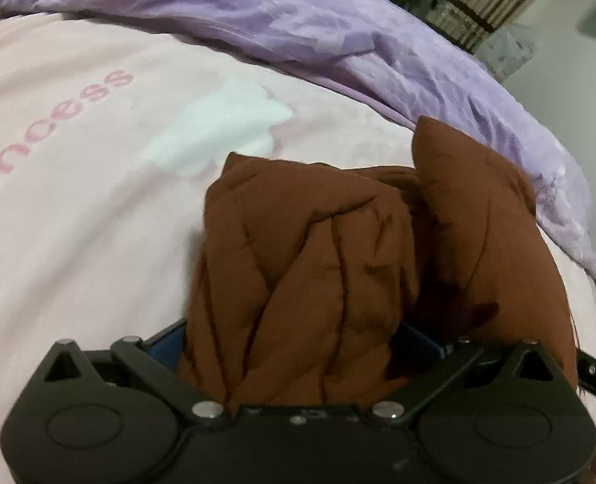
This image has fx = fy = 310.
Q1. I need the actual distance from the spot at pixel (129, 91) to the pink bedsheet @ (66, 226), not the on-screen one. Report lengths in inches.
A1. 5 inches

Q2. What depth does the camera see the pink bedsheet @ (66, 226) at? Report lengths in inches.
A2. 5 inches

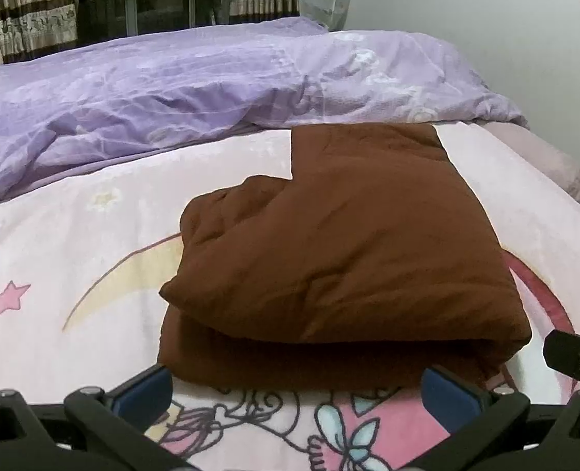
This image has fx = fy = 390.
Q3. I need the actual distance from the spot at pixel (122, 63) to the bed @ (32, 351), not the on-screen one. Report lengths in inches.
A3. 28 inches

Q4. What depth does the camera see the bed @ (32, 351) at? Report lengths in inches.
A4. 11 inches

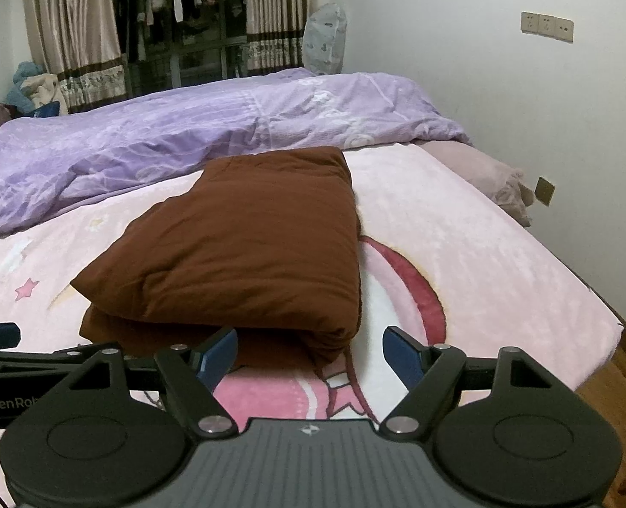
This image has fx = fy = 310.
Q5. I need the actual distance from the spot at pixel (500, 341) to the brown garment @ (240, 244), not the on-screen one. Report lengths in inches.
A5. 11 inches

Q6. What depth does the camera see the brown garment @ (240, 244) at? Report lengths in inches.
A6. 11 inches

